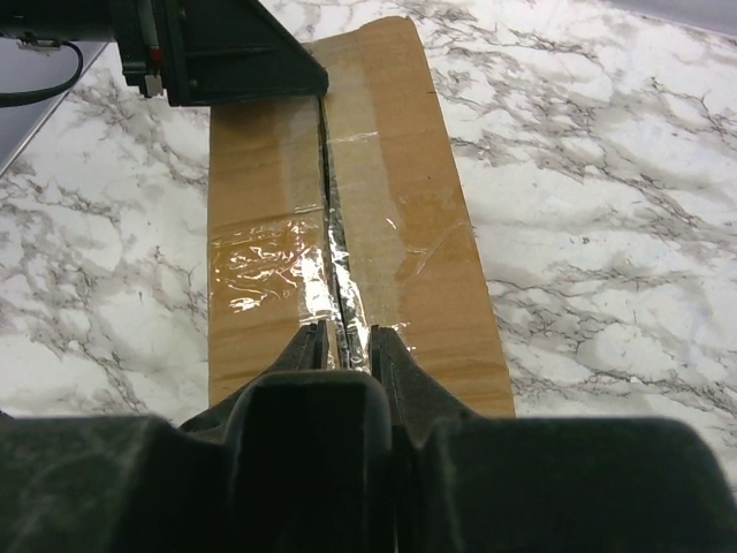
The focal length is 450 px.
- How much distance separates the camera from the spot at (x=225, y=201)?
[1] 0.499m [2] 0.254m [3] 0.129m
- 2
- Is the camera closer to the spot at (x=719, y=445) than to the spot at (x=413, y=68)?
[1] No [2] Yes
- 1
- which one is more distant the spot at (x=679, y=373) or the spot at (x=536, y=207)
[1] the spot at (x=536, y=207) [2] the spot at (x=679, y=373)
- 1
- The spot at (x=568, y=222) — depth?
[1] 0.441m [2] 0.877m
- 1
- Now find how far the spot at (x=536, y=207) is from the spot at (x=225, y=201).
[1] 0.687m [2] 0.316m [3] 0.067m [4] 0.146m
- 2
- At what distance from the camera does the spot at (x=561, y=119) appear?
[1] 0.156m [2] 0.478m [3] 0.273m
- 2
